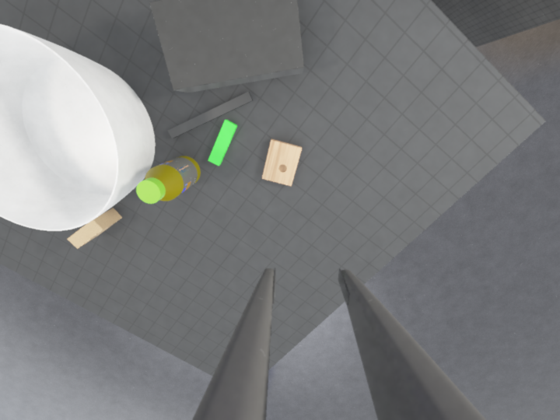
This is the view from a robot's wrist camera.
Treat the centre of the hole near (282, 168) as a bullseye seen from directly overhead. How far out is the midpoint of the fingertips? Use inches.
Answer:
1.3
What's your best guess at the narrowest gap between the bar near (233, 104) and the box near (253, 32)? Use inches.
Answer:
0.5
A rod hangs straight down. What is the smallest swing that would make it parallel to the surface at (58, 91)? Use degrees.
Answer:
90
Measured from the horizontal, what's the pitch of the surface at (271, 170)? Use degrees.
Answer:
0
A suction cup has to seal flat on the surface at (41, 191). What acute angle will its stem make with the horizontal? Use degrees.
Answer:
8
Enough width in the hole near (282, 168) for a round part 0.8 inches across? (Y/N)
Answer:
N
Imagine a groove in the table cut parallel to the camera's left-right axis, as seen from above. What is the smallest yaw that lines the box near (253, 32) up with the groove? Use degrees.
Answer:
8
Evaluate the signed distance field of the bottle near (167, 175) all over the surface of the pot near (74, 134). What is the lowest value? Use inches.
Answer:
0.7
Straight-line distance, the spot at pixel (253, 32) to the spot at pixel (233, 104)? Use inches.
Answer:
3.9
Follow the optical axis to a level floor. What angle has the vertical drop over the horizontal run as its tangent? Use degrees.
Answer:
68
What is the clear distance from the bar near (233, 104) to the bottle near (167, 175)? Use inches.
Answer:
1.1
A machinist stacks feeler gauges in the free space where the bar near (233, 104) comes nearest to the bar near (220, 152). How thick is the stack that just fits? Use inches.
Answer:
0.3
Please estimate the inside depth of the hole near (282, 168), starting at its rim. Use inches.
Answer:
0.2
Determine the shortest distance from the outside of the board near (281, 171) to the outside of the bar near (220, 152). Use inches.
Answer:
2.2
